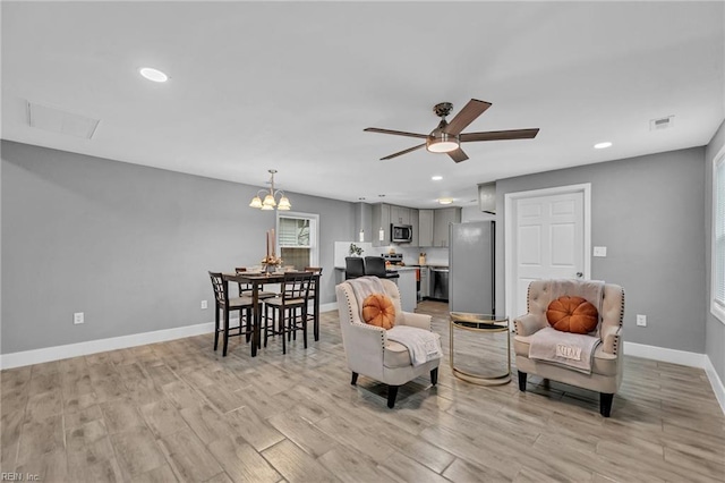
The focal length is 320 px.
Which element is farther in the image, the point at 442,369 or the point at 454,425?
the point at 442,369

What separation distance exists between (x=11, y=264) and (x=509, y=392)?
5.14 meters

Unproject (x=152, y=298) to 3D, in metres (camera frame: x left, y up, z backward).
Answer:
(2.84, -0.77, -4.29)

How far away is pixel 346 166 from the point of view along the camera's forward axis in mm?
4180

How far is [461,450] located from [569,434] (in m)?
0.80

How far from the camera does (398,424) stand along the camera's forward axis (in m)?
2.28

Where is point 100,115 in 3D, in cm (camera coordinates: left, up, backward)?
(220, 106, -267)

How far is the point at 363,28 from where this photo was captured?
161 centimetres

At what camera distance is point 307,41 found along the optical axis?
171 cm

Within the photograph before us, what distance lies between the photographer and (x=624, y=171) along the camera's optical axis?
3865 millimetres

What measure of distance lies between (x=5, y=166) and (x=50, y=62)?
2.37m

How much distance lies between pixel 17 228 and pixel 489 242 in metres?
6.00

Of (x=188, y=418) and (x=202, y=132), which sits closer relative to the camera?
(x=188, y=418)

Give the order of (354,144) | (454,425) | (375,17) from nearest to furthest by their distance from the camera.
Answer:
1. (375,17)
2. (454,425)
3. (354,144)

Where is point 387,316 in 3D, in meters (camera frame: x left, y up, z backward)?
(-0.24, -0.70, -2.97)

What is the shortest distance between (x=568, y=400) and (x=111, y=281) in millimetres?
5102

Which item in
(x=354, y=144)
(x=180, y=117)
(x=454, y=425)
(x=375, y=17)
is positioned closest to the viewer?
(x=375, y=17)

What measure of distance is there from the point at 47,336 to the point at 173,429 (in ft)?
8.48

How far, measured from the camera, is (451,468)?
182 centimetres

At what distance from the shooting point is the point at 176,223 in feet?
14.9

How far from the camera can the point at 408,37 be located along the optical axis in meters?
1.68

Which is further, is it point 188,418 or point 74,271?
point 74,271

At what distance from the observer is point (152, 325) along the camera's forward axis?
169 inches
